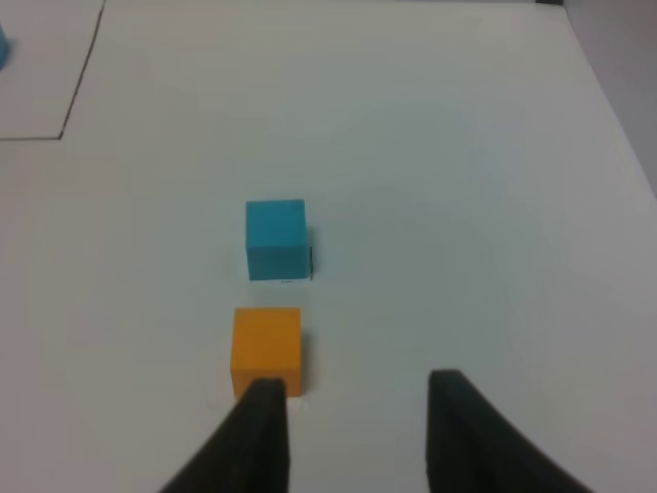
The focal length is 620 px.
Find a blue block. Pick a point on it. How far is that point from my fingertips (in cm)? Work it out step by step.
Where the fingertips would meet: at (350, 409), depth ~ 12.0 cm
Blue block: at (277, 231), depth ~ 40.6 cm
Ahead = object depth - fingertip depth = 40.6 - 12.0 = 28.6 cm
Right of the fingertips ~ -3.7 cm
Down from the fingertips ~ -4.3 cm
Straight-line distance = sqrt(ahead**2 + right**2 + down**2) = sqrt(28.6**2 + (-3.7)**2 + (-4.3)**2) = 29.2 cm
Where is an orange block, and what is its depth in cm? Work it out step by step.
Location: (265, 333)
Edge pixels: (232, 352), (301, 352)
Size in pixels = 301 - 232 = 69 px
Actual size ~ 3.9 cm
Depth = focal length * actual size / size in pixels = 620 * 3.9 / 69 = 35.0 cm
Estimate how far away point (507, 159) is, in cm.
51.7
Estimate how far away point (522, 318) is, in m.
0.415
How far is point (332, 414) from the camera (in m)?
0.369
